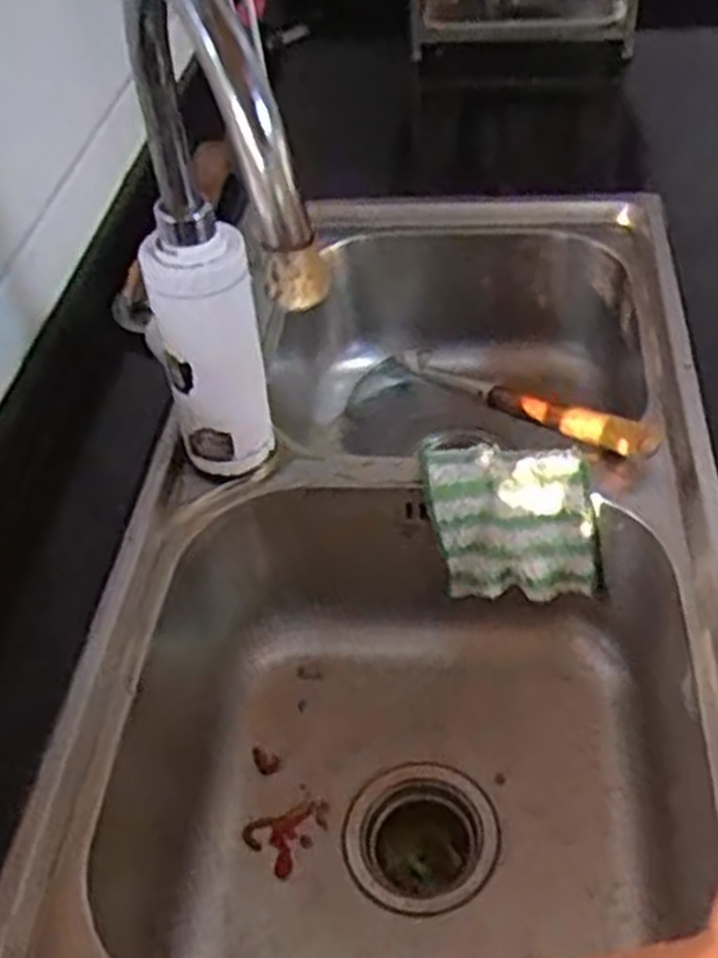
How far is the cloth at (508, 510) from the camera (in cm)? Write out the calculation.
Opposite edges: (429, 517), (595, 517)
Physical span: about 12.3 cm
Span in pixels = 595 - 429 = 166 px
Focal length: about 970 px
Distance from the camera = focal length * physical span / span in pixels = 970 * 12.3 / 166 = 71.9 cm
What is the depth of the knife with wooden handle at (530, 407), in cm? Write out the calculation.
Opposite edges: (408, 371), (659, 442)
Physical span: about 21.1 cm
Span in pixels = sqrt((659 - 408)^2 + (442 - 371)^2) = 261 px
Distance from the camera = focal length * physical span / span in pixels = 970 * 21.1 / 261 = 78.4 cm
